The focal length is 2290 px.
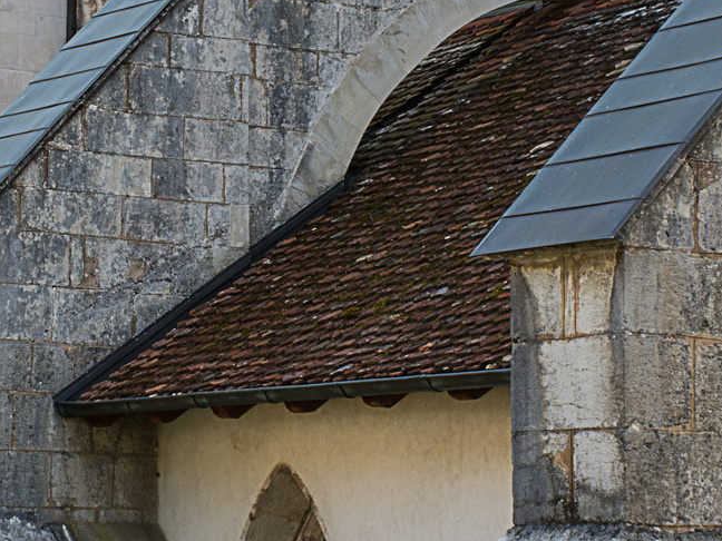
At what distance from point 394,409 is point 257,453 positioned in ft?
4.07

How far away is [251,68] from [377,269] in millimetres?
1725

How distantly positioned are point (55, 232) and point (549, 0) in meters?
3.50

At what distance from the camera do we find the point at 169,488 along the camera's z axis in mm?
12820

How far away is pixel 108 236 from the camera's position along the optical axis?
12.5m

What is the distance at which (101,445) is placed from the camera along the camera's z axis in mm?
12594

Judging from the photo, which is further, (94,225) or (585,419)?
(94,225)

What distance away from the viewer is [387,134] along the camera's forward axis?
43.9 feet

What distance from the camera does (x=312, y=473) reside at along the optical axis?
11910 mm

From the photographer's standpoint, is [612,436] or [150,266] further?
[150,266]

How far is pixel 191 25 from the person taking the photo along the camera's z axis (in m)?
12.6

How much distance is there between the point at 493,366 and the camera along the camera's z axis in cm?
965

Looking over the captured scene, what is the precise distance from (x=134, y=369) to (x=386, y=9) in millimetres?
2609

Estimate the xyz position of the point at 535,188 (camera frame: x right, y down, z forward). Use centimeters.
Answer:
(66, -31, 877)

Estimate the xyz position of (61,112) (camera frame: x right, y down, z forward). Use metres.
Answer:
(-1.61, -0.85, 12.28)

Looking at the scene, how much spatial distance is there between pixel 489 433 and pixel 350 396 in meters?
0.66

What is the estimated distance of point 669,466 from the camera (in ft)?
27.1

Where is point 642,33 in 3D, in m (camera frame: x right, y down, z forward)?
(1.51, -1.28, 12.49)

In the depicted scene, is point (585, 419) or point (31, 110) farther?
point (31, 110)

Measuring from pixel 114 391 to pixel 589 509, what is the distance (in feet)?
14.3

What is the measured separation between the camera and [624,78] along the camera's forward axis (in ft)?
29.5
